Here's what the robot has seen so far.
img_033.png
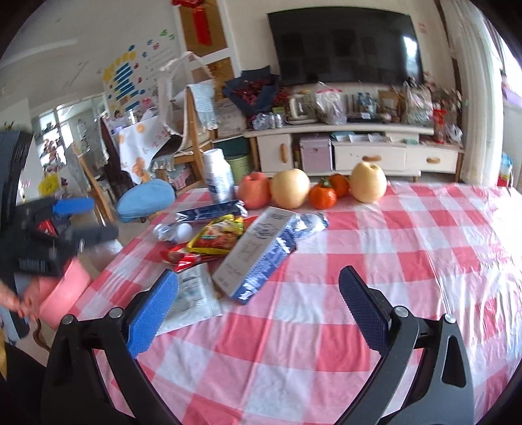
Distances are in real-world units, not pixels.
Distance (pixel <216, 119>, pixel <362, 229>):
1544 mm
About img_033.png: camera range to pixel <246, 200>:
403 mm
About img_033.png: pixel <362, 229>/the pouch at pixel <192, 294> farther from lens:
pixel <362, 229>
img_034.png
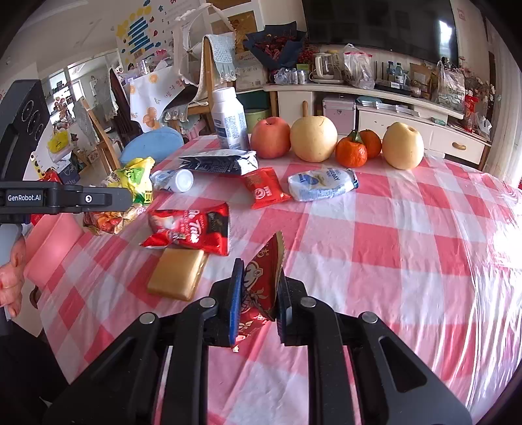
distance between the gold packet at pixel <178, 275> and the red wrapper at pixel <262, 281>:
121 mm
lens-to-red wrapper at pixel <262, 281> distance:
98 mm
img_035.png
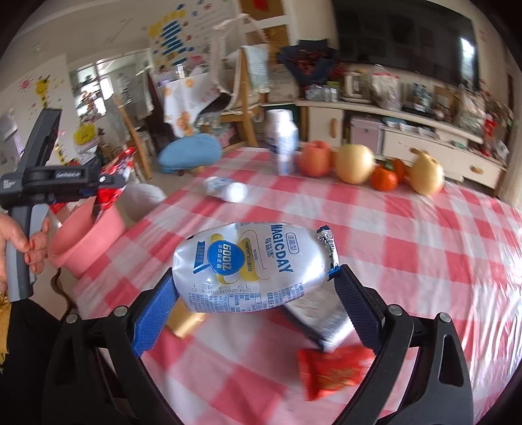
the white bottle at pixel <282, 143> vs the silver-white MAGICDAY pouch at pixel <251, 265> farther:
the white bottle
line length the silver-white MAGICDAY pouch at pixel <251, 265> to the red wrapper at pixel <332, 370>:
122 mm
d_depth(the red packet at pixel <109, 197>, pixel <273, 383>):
62 mm
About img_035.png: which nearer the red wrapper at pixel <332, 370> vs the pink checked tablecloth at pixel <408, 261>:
the red wrapper
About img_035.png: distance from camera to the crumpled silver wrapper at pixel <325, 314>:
150 mm
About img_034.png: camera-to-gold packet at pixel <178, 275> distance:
182 mm
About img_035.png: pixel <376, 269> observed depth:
210 mm
